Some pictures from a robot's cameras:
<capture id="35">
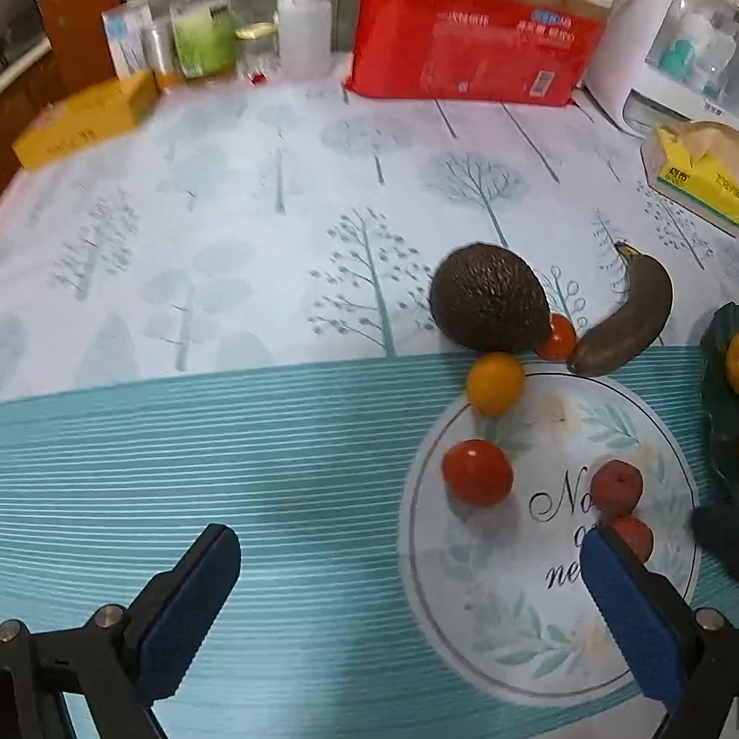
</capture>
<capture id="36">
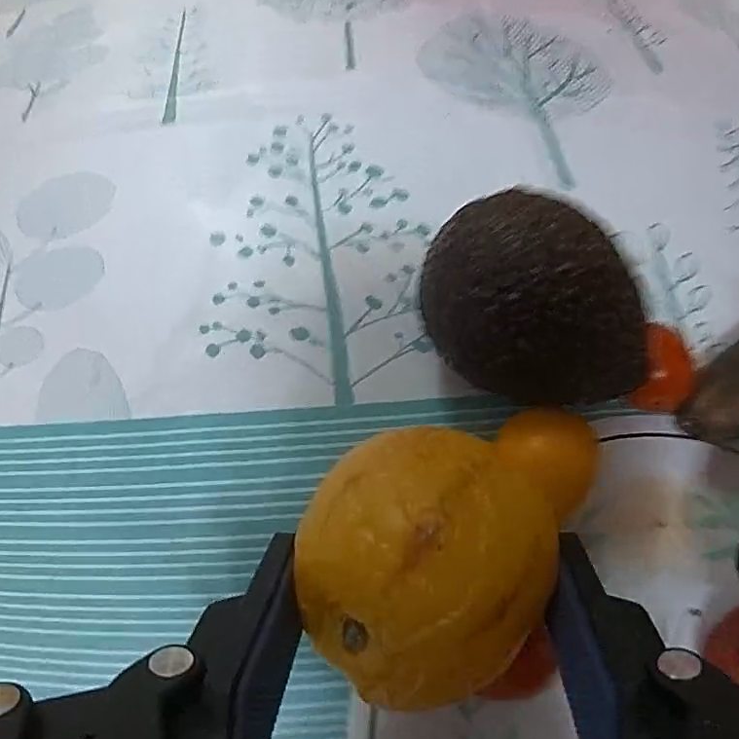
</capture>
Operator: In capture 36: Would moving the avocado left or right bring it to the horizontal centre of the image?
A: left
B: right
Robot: A
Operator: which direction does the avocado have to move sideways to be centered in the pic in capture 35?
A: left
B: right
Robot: A
